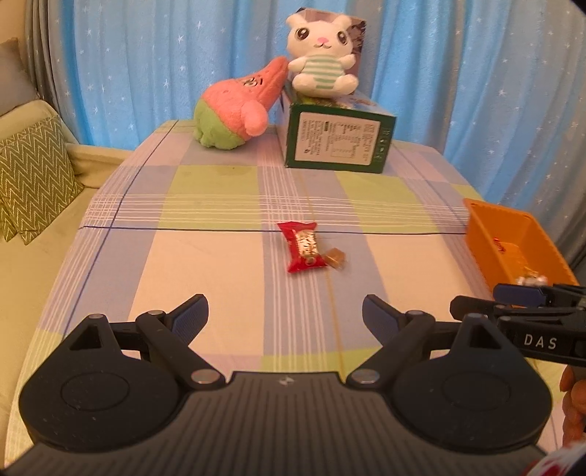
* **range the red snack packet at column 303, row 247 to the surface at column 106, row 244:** 26.9 centimetres
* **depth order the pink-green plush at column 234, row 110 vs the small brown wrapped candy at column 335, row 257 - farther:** the pink-green plush
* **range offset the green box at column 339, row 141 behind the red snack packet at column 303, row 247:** 16.4 centimetres
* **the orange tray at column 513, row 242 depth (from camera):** 41.4 centimetres
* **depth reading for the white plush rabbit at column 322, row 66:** 42.1 centimetres
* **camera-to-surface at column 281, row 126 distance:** 56.2 centimetres
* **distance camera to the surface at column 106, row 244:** 32.1 centimetres
